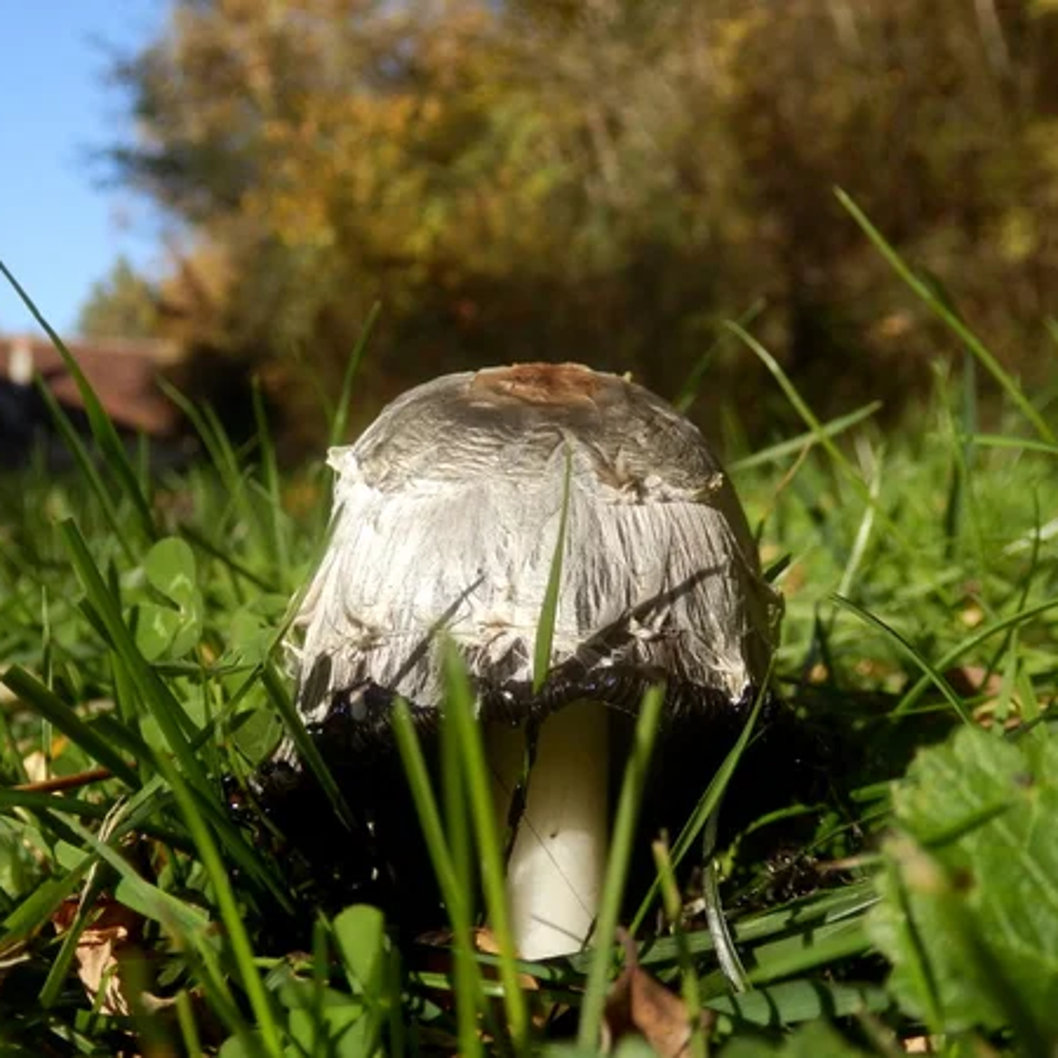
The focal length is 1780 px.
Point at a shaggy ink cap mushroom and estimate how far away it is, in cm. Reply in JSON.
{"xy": [487, 596], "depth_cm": 26.5}
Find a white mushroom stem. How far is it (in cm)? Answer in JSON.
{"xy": [556, 828], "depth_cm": 29.3}
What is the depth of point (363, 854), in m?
0.297
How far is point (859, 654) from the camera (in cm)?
38.6
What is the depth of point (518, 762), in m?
0.299
